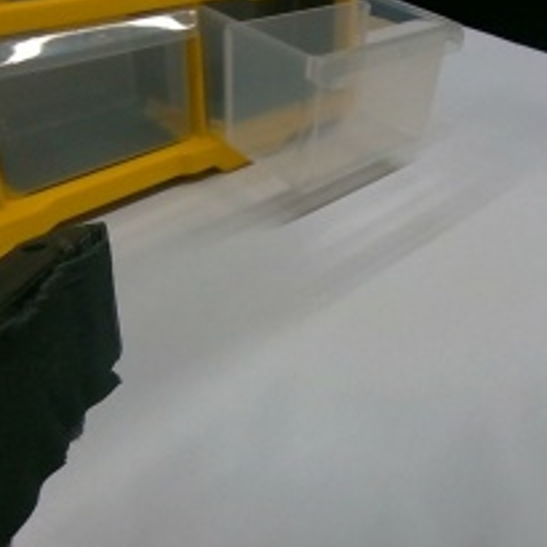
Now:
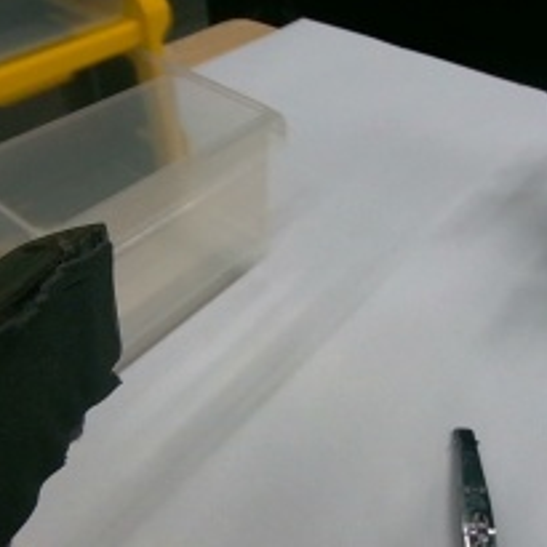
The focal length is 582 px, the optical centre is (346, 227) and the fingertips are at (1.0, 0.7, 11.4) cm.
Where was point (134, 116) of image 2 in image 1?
[325, 25]
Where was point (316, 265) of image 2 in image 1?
[456, 172]
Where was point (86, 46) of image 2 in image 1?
out of view
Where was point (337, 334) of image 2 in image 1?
[476, 215]
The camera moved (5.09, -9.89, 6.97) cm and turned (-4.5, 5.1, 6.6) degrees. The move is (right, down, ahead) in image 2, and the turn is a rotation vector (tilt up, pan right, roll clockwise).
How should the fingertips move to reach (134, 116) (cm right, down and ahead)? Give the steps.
In image 1: (325, 25)
Lens distortion: small
Corrected for the turn = (325, 25) rotated by (4.5, -5.1, -6.6) degrees = (245, -23)
Disparity in y = -23 - 116 = -139 px
Pixels from centre = -23 - 227 = -250 px
Depth = (focal length · move down - pixels from centre · move ahead) / disparity = (582 · (-9.89) - (-250) · 6.97) / (-139) = (-5755.98 - (-1742.5)) / (-139) = -4013.48 / (-139) = 28.9 cm
Right of the camera = (x - centre x) · depth / focal length = (134 - 346) · 28.9 / 582 = -10.5 cm
Down from the camera = (y - centre y) · depth / focal length = (116 - 227) · 28.9 / 582 = -5.5 cm
Offset = (right, down, depth) - fingertips = (-10.5, -5.5, 28.9) - (1.0, 0.7, 11.4) = (-11.5, -6.2, 17.5) cm
Between the fingers? no
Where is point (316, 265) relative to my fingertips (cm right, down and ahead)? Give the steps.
In image 1: (456, 172)
Lens distortion: small
Corrected for the turn = (456, 172) rotated by (4.5, -5.1, -6.6) degrees = (394, 117)
Disparity in y = 117 - 265 = -148 px
Pixels from centre = 117 - 227 = -110 px
Depth = (focal length · move down - pixels from centre · move ahead) / disparity = (582 · (-9.89) - (-110) · 6.97) / (-148) = (-5755.98 - (-766.7)) / (-148) = -4989.28 / (-148) = 33.7 cm
Right of the camera = (x - centre x) · depth / focal length = (316 - 346) · 33.7 / 582 = -1.7 cm
Down from the camera = (y - centre y) · depth / focal length = (265 - 227) · 33.7 / 582 = 2.2 cm
Offset = (right, down, depth) - fingertips = (-1.7, 2.2, 33.7) - (1.0, 0.7, 11.4) = (-2.7, 1.5, 22.3) cm
Between the fingers? no
